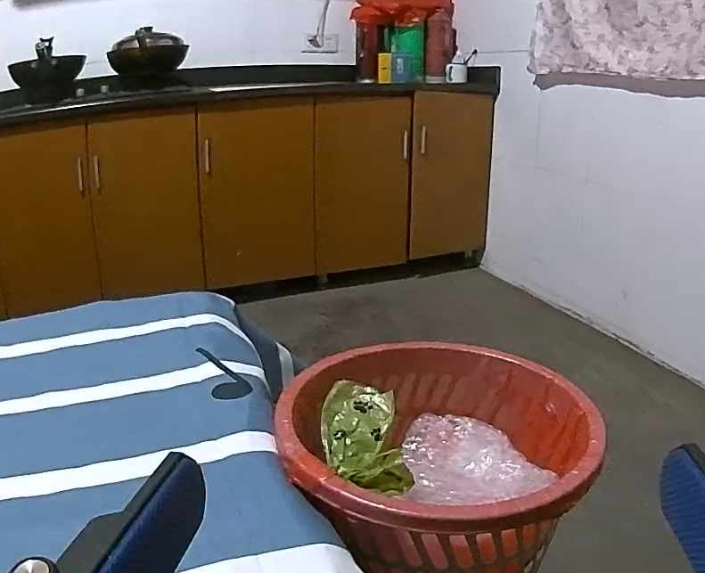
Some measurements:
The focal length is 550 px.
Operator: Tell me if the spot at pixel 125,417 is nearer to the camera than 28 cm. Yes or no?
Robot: No.
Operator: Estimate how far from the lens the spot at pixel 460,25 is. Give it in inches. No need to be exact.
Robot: About 87 in.
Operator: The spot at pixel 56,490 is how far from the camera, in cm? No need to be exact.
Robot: Approximately 35 cm.
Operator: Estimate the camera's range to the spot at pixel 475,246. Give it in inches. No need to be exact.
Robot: 90 in, roughly.
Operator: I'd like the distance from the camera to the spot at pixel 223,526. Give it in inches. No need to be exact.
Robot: 13 in from the camera.
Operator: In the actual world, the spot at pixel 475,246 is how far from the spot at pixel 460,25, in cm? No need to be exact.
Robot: My estimate is 100 cm.
